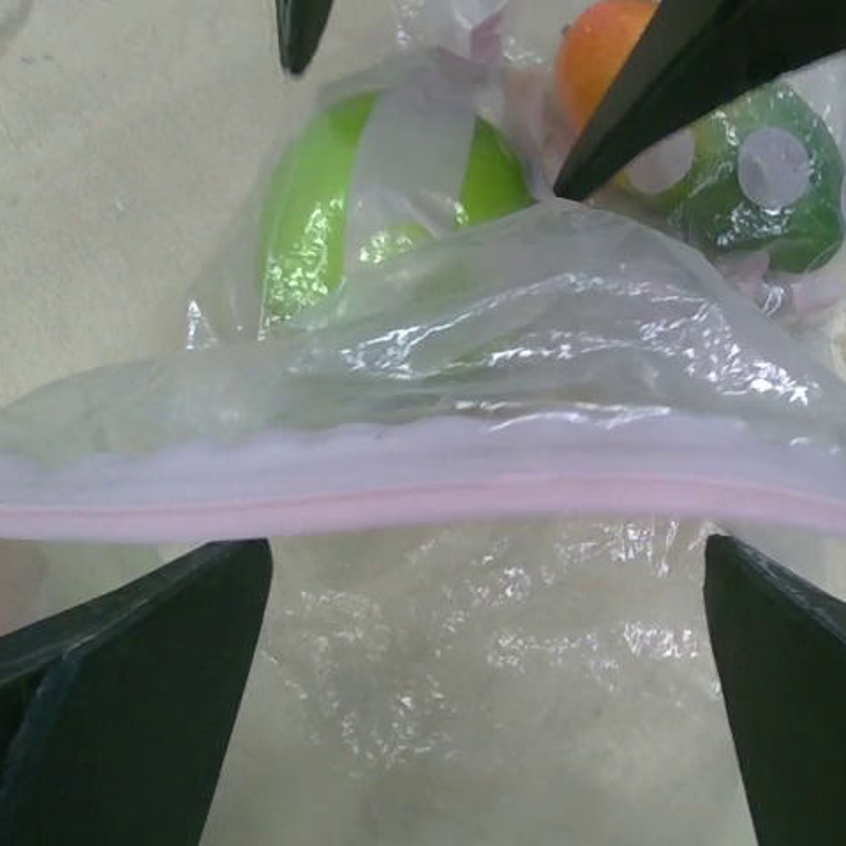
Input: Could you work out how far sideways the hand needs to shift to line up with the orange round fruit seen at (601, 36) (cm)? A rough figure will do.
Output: 3 to the right
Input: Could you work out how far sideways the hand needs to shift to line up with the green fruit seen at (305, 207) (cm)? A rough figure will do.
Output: 4 to the left
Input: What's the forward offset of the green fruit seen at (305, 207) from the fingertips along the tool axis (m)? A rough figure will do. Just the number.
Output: 0.08
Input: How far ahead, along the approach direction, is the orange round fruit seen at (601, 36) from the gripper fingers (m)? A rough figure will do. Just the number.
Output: 0.18
